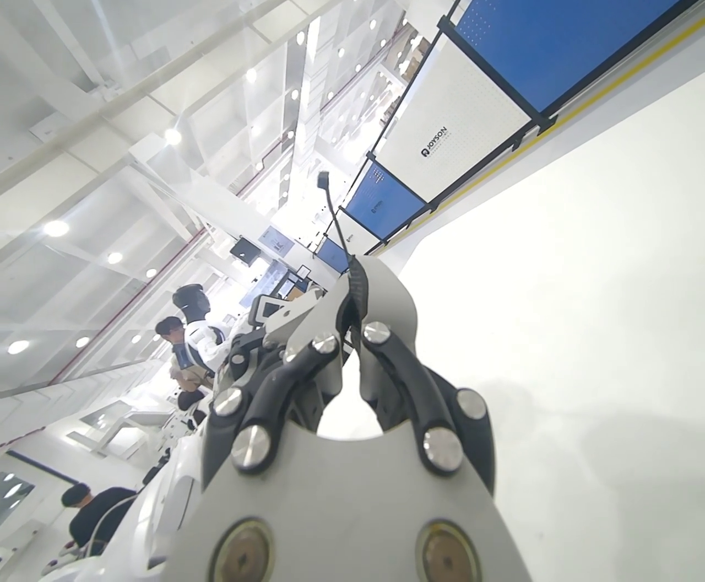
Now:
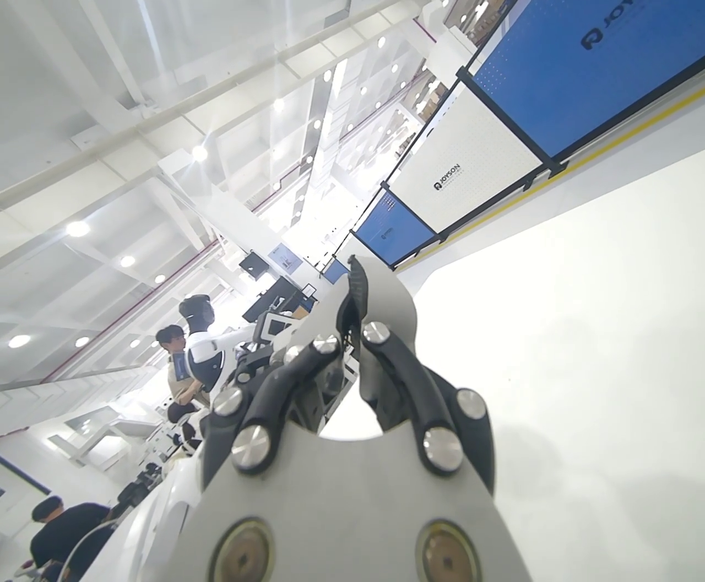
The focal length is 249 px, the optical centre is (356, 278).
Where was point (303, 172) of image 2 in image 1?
[286, 149]
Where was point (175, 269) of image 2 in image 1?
[166, 262]
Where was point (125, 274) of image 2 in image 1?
[115, 271]
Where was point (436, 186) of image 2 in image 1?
[423, 153]
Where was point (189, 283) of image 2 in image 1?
[181, 274]
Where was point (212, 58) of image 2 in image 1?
[171, 26]
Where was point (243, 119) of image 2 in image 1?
[214, 95]
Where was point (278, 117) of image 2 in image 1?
[252, 89]
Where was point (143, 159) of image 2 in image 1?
[112, 147]
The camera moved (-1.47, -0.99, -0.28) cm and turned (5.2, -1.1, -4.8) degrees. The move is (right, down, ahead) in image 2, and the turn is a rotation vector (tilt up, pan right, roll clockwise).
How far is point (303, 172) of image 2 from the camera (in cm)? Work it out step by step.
In image 1: (286, 149)
Lens distortion: small
Without the rotation = (286, 149) rotated by (-5.2, 1.1, 4.8) degrees = (304, 172)
Parallax in x = 304 − 303 = 1 px, too small to triangulate
Estimated depth ≈ 820.3 cm
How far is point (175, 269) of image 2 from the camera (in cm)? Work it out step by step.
In image 1: (166, 262)
Lens distortion: small
Without the rotation = (166, 262) rotated by (-5.2, 1.1, 4.8) degrees = (175, 269)
Parallax in x = 175 − 175 = 0 px, too small to triangulate
Estimated depth ≈ 767.1 cm
